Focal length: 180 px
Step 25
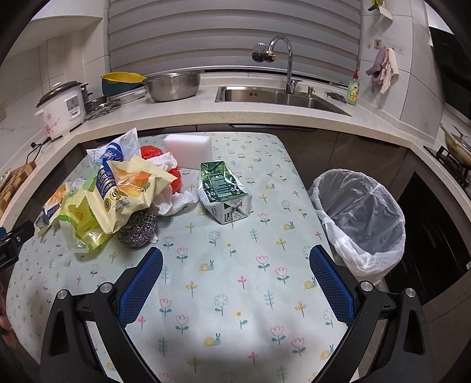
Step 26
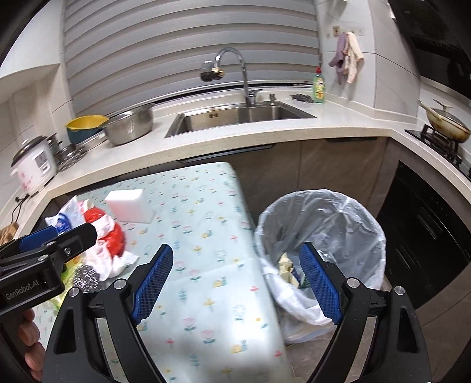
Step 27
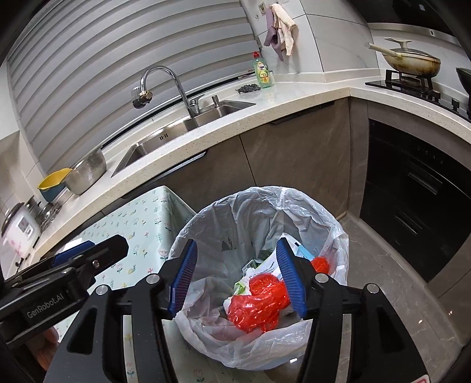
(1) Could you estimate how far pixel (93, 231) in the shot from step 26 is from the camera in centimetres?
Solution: It's 11.0 cm away.
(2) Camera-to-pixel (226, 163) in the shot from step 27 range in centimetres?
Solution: I'd say 55.0 cm.
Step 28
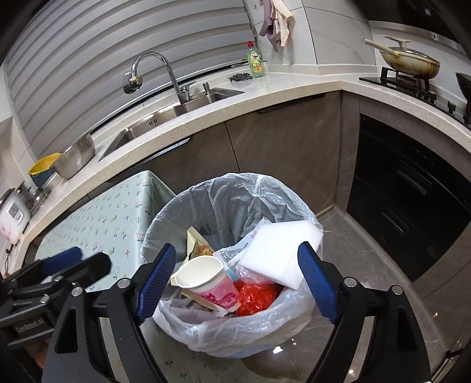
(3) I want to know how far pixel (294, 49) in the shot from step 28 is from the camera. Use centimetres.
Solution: 63.7 cm, roughly.
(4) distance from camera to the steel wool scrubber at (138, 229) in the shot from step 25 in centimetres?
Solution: Roughly 22.3 cm from the viewpoint.
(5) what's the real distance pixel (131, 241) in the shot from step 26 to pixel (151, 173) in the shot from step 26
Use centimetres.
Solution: Somewhere around 27.7 cm.
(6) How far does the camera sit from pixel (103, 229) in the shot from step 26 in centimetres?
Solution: The camera is 25.8 cm from pixel (103, 229) in the shot from step 26.
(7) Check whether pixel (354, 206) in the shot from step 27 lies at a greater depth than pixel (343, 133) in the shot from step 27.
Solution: Yes
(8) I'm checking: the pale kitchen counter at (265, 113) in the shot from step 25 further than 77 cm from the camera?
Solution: No
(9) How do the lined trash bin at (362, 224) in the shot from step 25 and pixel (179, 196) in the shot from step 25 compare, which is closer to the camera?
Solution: Pixel (179, 196) in the shot from step 25 sits closer.
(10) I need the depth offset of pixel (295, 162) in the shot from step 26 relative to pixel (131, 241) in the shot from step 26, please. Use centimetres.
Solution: 29.3 cm.
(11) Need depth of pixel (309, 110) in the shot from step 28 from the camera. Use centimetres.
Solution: It's 57.3 cm away.
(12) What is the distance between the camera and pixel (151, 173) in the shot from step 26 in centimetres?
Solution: Somewhere near 52.8 cm.
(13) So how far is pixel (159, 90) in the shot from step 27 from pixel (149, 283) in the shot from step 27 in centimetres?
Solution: approx 108.0 cm
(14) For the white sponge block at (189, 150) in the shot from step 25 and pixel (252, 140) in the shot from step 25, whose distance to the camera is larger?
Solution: Pixel (252, 140) in the shot from step 25 sits farther back.
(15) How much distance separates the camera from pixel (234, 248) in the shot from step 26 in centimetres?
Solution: Looks like 28.2 cm.
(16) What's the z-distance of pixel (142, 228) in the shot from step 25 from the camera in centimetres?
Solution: Somewhere near 22.6 cm.
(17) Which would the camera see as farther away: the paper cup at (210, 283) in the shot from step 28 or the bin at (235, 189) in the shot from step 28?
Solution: That's the bin.
